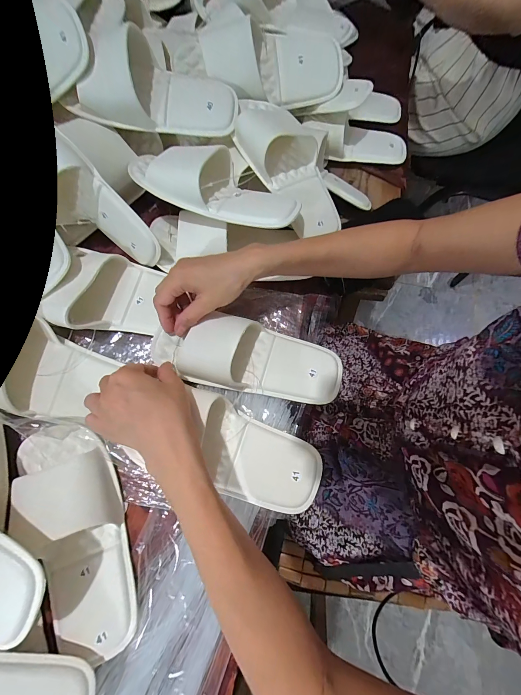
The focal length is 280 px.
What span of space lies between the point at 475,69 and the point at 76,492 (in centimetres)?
108.8

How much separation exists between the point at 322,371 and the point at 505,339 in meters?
0.173

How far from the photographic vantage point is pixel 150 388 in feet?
0.821

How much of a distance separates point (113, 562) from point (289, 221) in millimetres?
432

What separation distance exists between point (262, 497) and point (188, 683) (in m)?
0.177

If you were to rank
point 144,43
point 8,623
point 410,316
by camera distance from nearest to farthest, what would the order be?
point 8,623, point 144,43, point 410,316

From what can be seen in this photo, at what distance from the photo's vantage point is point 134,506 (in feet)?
1.057

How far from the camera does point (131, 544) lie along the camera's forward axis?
311mm

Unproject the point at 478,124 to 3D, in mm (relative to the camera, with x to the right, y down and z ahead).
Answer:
(532, -546, 677)

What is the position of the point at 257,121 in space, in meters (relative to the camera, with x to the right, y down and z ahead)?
(-0.004, -0.315, 0.387)

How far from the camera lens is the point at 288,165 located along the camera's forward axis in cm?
39.8

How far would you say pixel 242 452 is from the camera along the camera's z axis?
308 mm

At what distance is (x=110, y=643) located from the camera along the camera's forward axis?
276mm

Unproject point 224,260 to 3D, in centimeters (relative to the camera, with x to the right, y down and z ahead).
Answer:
(-4.0, -9.6, 30.8)

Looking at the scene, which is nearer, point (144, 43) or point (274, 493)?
point (274, 493)

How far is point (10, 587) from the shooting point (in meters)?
0.229

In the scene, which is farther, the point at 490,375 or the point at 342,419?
the point at 342,419

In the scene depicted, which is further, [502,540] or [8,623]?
[8,623]

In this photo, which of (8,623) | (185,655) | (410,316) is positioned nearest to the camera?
(8,623)

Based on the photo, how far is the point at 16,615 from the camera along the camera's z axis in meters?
0.230

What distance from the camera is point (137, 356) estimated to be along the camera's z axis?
1.223 ft

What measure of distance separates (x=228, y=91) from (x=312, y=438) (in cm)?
52.4

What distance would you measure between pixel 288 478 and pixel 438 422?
16.5 cm
